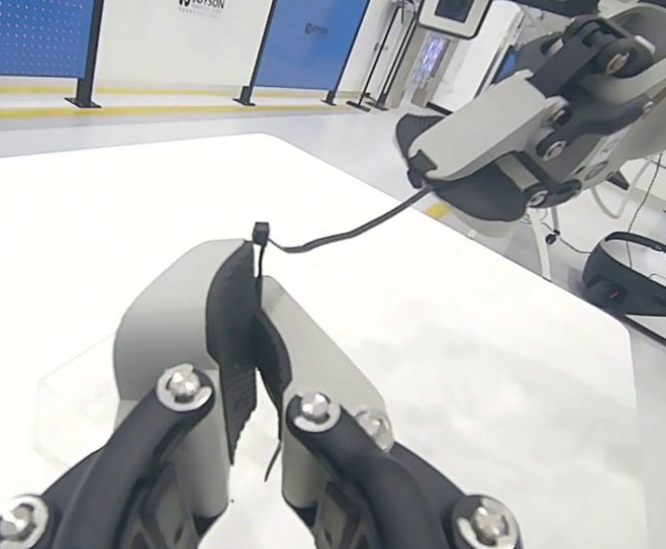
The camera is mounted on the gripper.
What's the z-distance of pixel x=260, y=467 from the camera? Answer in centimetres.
Estimated at 25.7 centimetres.
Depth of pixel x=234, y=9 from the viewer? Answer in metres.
It's 3.055 metres away.
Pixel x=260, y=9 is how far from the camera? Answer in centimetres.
325.3 centimetres, roughly.
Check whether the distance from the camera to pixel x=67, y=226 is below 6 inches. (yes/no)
No
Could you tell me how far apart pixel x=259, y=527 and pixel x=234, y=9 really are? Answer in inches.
Roughly 134.9 inches.
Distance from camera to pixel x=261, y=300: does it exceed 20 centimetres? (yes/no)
No
